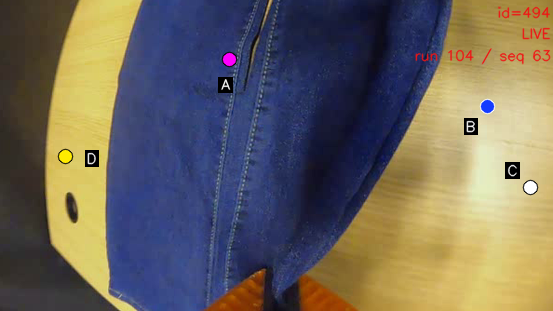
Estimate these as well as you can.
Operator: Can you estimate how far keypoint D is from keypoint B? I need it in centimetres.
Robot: About 54.5 cm, straight-line.
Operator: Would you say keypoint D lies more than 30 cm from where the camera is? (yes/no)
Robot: yes
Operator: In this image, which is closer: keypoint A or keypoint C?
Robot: The nearer one is keypoint C.
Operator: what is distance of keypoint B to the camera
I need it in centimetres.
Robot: It's roughly 15.0 cm from the lens.
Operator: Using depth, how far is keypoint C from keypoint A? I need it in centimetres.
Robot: The distance is about 24.2 cm.
